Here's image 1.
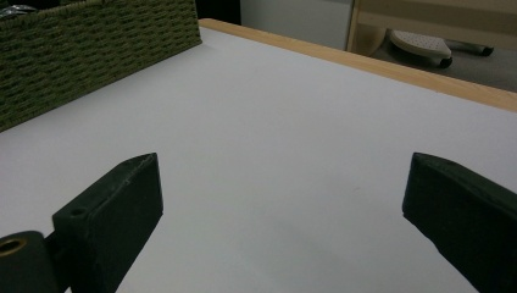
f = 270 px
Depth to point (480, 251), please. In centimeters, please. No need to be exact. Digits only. 7
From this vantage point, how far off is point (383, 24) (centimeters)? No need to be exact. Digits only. 132
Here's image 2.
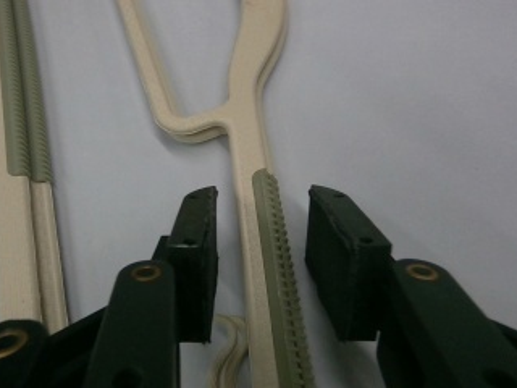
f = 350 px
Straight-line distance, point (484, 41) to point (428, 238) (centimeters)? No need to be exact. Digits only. 9
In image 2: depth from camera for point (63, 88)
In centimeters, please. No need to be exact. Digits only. 14
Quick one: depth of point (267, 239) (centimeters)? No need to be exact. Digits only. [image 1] 22
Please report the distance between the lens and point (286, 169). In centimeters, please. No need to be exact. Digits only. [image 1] 28
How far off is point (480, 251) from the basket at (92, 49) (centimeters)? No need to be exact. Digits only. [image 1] 48
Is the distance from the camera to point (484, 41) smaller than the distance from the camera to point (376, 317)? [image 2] No
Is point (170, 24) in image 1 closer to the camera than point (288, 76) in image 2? No
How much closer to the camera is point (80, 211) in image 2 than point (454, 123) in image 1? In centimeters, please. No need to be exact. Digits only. 20
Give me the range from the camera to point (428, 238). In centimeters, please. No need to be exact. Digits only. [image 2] 11
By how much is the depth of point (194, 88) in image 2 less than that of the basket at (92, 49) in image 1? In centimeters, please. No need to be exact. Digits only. 26
